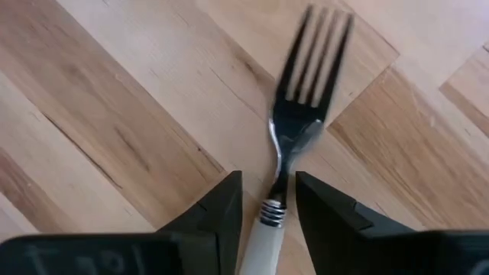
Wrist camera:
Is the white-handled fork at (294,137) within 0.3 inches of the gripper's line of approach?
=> Nope
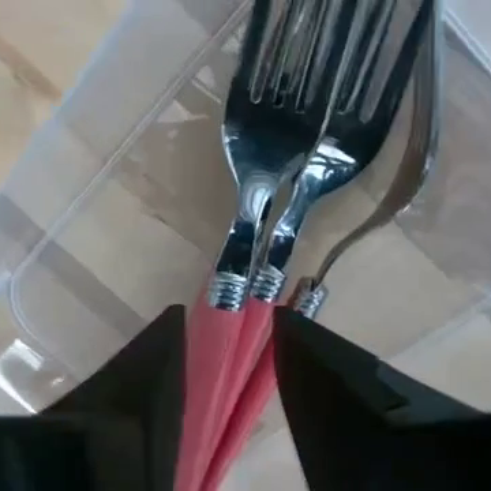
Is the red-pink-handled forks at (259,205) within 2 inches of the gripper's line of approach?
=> Yep
